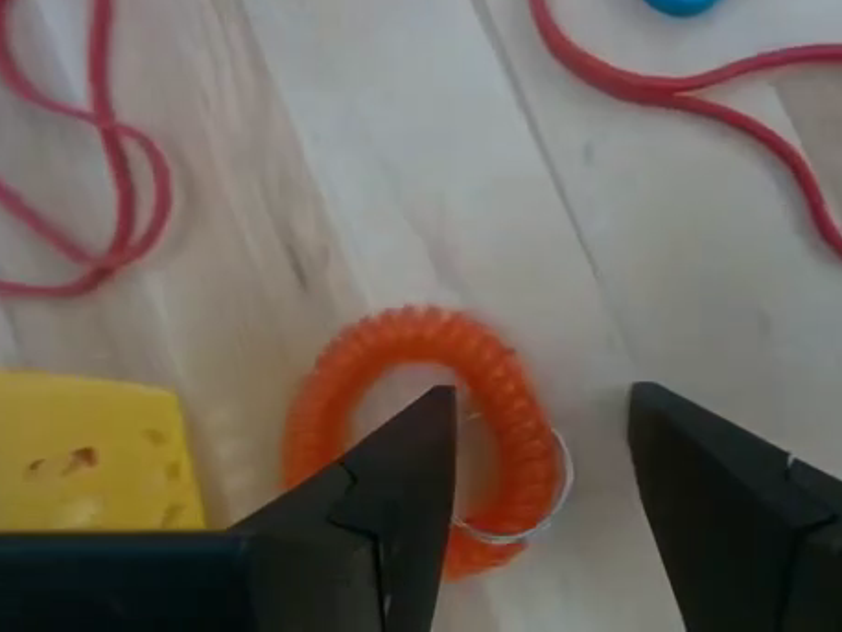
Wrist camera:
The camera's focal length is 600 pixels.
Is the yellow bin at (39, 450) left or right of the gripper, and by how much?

0.071 m left.

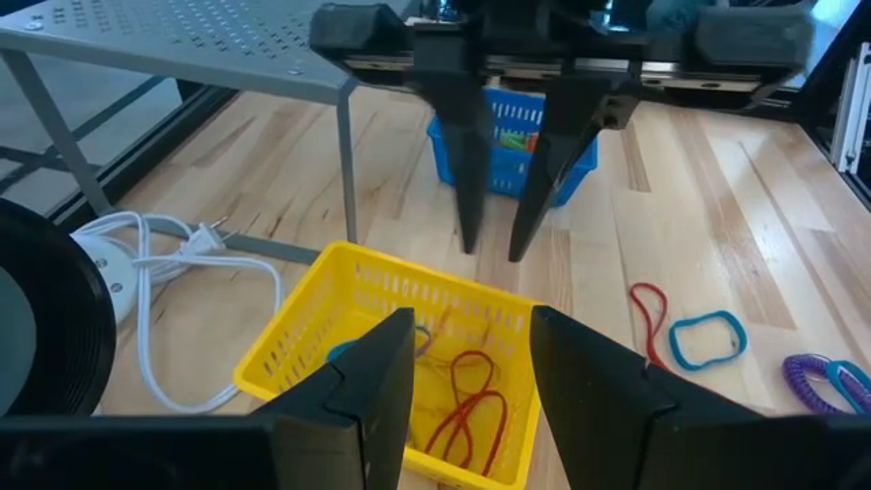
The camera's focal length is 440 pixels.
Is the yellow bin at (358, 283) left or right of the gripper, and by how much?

0.066 m left.

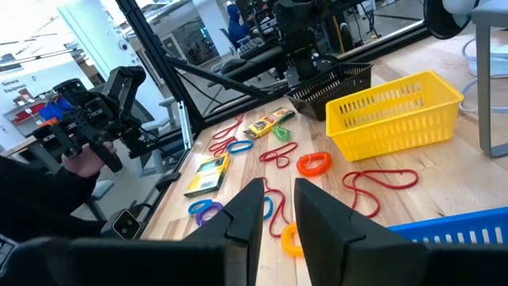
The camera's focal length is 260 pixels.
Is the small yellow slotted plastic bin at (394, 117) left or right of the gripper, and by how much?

0.155 m right.

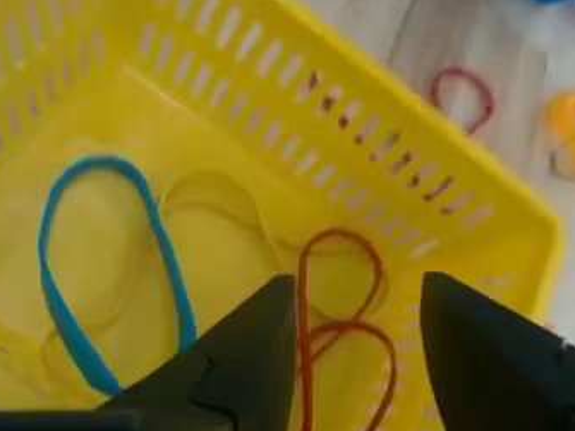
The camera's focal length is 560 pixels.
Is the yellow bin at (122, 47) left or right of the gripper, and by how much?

0.071 m left.

